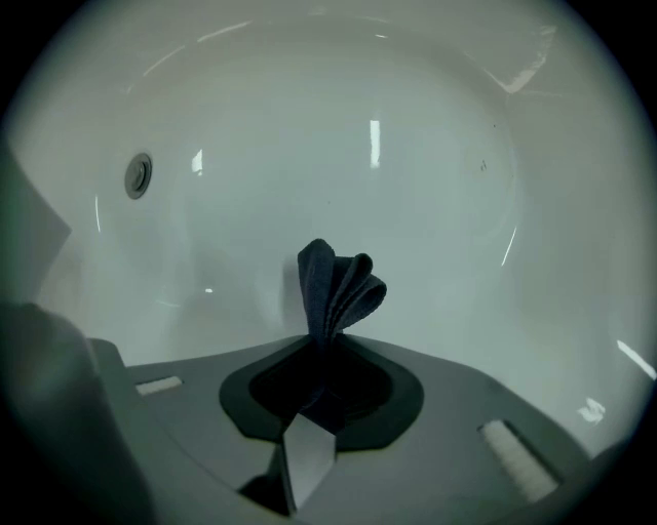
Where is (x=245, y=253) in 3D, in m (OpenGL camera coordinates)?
(-0.089, 0.006, -0.159)

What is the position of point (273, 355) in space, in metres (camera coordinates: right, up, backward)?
(-0.029, -0.052, -0.073)

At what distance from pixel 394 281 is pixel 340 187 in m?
0.122

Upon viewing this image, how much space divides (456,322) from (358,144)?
0.259m

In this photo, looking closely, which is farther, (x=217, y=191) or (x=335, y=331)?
(x=217, y=191)

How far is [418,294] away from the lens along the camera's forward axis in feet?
0.565

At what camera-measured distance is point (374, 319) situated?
166mm

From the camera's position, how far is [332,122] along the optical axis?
0.142 metres

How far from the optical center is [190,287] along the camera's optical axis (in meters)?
0.159

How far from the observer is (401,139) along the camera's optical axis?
15.1cm

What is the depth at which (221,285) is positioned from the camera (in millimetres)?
162

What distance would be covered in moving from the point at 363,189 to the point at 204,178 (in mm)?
185

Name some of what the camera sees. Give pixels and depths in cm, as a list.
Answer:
- dark blue cloth (335, 288): 10.5 cm

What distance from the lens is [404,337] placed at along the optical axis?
0.166 m

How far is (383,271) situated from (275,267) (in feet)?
0.391

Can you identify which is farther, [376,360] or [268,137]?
[268,137]

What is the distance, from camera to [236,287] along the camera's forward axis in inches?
6.41

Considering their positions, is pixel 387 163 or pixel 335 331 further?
pixel 387 163
